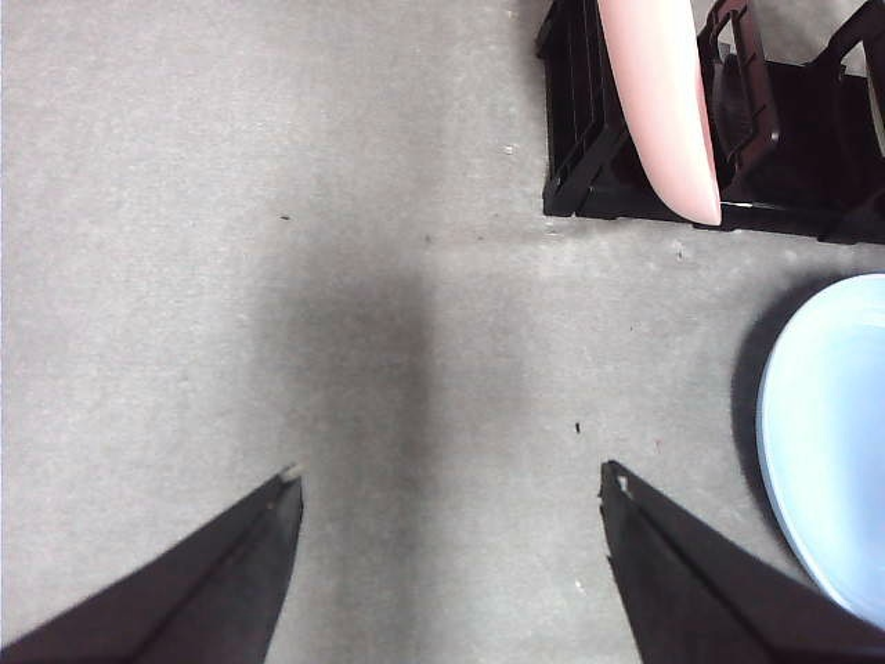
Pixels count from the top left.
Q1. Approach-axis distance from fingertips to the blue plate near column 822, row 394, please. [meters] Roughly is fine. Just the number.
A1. 0.20

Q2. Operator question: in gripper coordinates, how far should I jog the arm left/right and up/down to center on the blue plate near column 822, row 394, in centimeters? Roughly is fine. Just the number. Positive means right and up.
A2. (20, -8)

